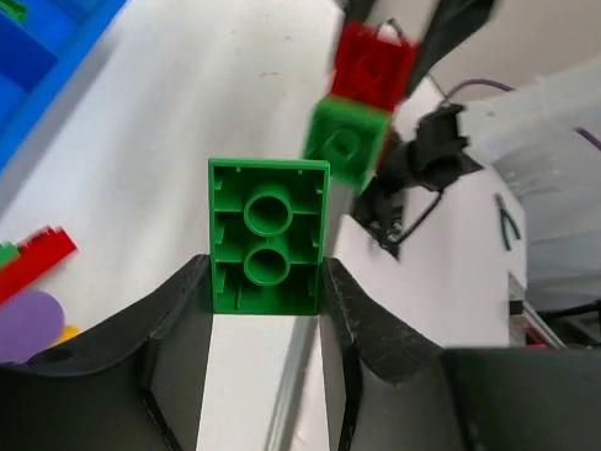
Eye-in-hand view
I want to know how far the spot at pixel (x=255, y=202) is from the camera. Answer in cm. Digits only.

13.5

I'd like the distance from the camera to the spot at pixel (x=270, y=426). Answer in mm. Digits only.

454

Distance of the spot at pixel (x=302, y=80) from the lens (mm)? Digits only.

607

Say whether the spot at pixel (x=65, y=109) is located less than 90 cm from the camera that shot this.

yes

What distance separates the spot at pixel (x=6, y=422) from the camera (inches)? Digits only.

1.8

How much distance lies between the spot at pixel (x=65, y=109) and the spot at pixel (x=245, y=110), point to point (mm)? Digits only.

198

